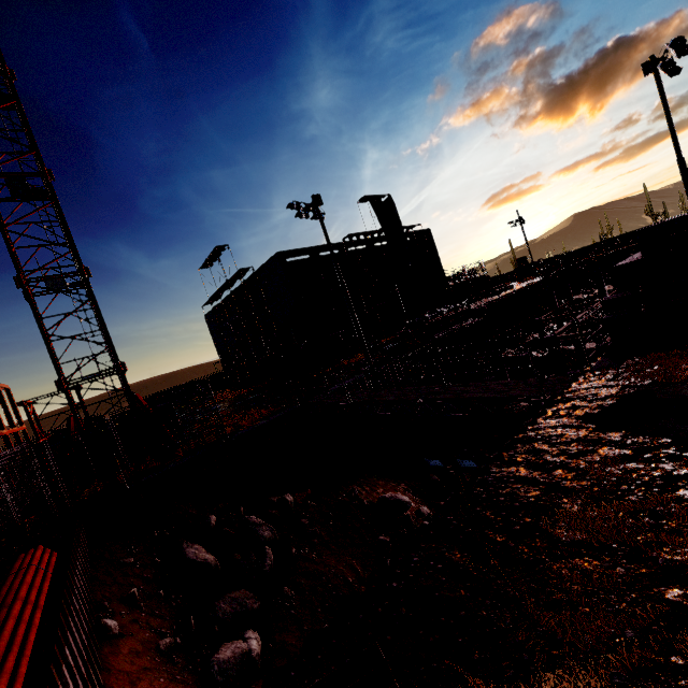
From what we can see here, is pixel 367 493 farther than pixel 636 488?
Yes

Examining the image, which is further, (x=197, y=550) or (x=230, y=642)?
(x=197, y=550)

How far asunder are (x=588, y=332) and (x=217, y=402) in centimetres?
3245

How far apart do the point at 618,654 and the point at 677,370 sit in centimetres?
651

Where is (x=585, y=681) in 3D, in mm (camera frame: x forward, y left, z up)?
(2668, -1872, -2614)

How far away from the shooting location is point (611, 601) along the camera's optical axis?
3.18 m

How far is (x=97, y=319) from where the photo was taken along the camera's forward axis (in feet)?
58.4

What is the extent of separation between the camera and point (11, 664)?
4336 millimetres

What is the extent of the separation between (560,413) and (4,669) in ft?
31.6

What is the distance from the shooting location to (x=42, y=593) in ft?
20.2

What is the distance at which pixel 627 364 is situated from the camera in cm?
844

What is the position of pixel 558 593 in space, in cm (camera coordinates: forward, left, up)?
(344, -215, -250)

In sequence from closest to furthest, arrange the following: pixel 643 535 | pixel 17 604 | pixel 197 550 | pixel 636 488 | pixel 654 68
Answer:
pixel 643 535, pixel 636 488, pixel 17 604, pixel 197 550, pixel 654 68

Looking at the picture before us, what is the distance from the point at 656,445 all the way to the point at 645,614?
3124 millimetres

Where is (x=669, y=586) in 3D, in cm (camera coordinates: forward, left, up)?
(314, -297, -221)

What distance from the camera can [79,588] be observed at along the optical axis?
8086 millimetres

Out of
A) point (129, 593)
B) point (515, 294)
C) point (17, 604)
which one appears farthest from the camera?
point (515, 294)

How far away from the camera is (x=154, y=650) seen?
8422 mm

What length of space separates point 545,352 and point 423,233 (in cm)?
2103

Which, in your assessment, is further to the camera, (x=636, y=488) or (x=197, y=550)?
(x=197, y=550)

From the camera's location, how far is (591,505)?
173 inches

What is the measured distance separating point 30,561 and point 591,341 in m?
46.2

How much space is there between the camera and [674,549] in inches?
136
